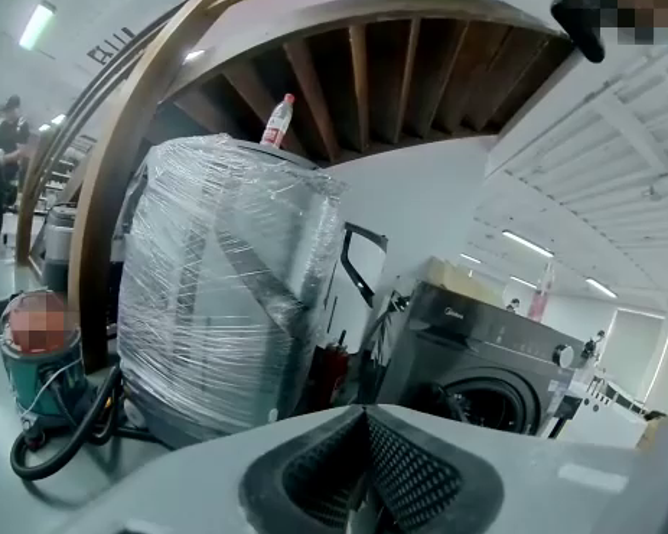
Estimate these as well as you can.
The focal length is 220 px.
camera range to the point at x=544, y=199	7.2 feet
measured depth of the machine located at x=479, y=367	1.4 feet
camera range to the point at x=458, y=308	1.5 feet
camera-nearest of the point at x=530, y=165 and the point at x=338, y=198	the point at x=338, y=198
